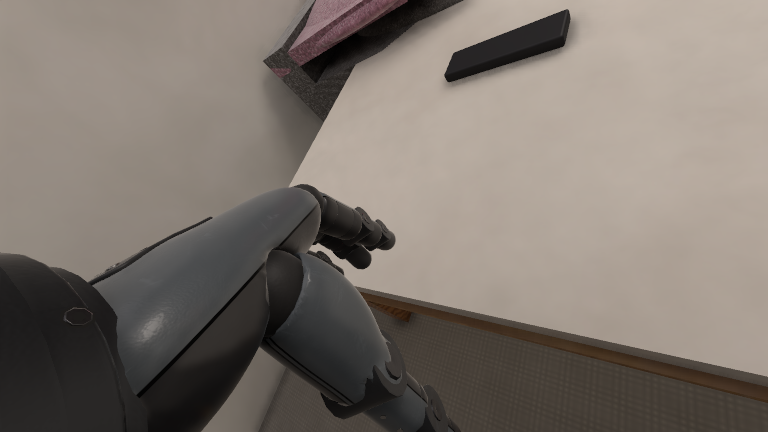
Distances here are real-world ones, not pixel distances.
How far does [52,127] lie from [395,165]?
0.779m

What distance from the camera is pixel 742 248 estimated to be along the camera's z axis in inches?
8.12

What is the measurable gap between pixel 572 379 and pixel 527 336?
0.452m

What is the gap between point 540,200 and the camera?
1.022ft

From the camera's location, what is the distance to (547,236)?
0.288 m

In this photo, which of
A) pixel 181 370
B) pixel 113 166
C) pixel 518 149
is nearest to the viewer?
pixel 181 370

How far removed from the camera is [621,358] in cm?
23.6

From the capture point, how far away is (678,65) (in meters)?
0.299

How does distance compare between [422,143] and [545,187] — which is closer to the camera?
[545,187]

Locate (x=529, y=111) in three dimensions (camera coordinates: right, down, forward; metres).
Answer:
(0.184, -0.132, 0.383)

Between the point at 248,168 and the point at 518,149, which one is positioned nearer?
the point at 518,149

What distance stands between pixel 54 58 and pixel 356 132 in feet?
2.282

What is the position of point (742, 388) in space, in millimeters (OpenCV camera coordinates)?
(231, 111, 195)

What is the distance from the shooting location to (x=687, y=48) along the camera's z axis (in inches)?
11.90

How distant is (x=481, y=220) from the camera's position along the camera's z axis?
1.120ft

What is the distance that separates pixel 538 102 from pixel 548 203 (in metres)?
0.154

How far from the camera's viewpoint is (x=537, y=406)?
610 millimetres

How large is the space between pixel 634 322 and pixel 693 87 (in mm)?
230

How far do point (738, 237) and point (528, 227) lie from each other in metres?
0.138

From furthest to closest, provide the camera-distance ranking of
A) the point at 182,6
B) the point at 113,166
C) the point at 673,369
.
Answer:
the point at 182,6 → the point at 113,166 → the point at 673,369

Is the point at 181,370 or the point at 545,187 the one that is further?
the point at 545,187

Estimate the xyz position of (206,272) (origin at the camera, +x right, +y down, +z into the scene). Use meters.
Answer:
(-0.038, 0.012, 0.065)

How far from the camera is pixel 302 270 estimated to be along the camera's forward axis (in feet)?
0.288
